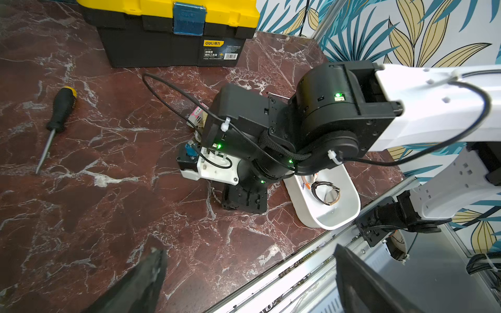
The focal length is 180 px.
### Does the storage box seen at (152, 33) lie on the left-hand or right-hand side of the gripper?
Left

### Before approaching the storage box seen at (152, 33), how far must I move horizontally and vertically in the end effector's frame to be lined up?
Left: 8.0in, up: 5.4in

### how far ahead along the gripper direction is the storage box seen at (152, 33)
Roughly 14.7in

